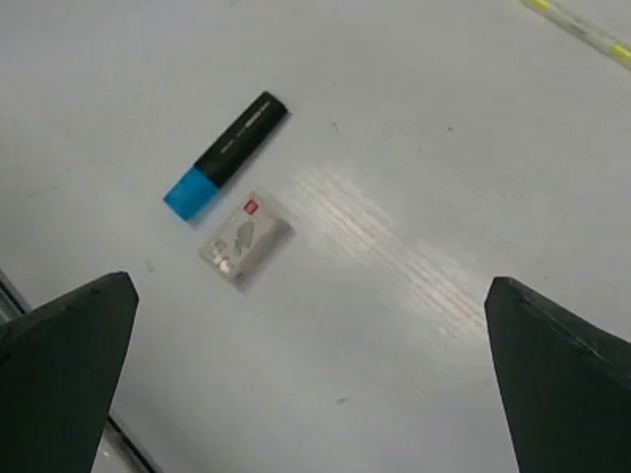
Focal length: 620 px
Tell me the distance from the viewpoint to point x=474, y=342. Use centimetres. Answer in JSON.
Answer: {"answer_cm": 35}
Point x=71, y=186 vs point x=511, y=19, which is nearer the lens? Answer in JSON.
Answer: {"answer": "point x=511, y=19"}
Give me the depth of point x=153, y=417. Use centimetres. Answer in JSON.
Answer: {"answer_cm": 40}
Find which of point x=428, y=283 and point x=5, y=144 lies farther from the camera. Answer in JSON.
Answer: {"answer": "point x=5, y=144"}
